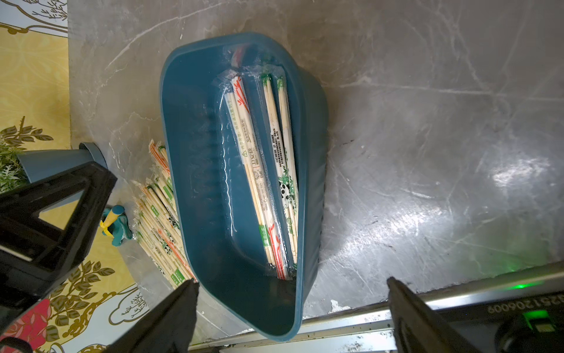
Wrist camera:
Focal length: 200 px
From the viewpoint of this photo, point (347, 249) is 0.199 m away.
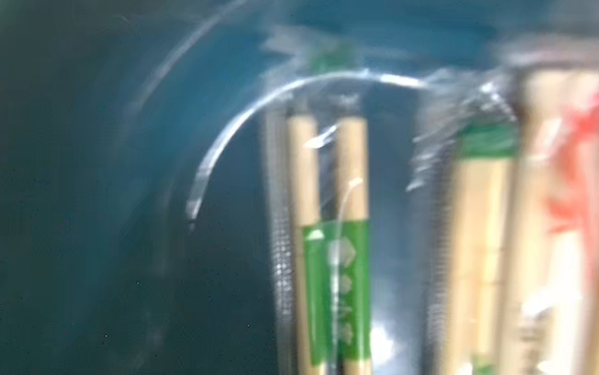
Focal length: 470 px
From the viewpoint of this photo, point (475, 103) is 0.097 m away.
